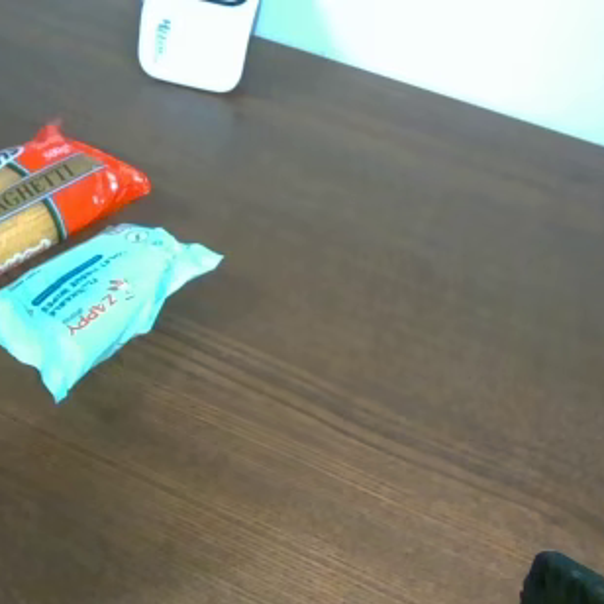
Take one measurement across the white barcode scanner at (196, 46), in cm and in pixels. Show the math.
Real size ≈ 9.1 cm
Opposite edges: (140, 46), (248, 46)
Size in the image = 248 - 140 = 108 px
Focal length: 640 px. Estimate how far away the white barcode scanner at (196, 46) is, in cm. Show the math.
Distance from the camera = focal length * real size / size in the image = 640 * 9.1 / 108 = 53.9 cm
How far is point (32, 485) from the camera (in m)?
0.296
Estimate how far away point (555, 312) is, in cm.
42.2
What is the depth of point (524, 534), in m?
0.311
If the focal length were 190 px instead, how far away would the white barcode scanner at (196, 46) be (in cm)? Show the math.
Distance from the camera = focal length * real size / size in the image = 190 * 9.1 / 108 = 16.0 cm
